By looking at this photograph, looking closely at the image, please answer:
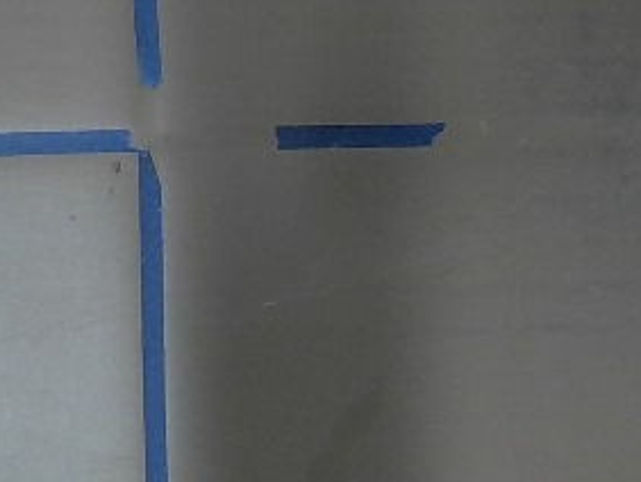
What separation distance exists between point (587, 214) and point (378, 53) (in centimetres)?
11.9

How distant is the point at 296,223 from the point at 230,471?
0.388 feet

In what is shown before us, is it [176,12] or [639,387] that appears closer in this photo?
[176,12]

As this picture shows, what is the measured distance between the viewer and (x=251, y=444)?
48.1cm

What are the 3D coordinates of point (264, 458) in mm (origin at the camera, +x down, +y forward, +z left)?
(99, 482, 26)

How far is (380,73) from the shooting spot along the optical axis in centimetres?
46.3

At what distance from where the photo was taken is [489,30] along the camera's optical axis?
18.38 inches

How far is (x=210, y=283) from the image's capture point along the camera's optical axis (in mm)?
467

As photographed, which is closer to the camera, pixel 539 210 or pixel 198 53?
pixel 198 53

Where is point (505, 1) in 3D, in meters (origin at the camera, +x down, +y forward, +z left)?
(-0.104, 0.466, -0.080)

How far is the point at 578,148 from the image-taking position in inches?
18.89

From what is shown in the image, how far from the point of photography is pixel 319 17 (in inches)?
17.96

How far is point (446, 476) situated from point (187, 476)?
11.9cm

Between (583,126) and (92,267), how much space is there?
0.226m

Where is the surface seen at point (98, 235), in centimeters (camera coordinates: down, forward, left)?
(-0.3, 45.8, 9.8)

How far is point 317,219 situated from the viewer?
0.469 metres

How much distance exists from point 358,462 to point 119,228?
153 millimetres

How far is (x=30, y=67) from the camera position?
443 mm

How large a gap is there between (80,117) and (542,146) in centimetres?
20.4

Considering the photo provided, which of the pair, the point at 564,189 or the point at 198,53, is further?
the point at 564,189

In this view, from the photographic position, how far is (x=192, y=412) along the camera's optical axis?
0.475 meters
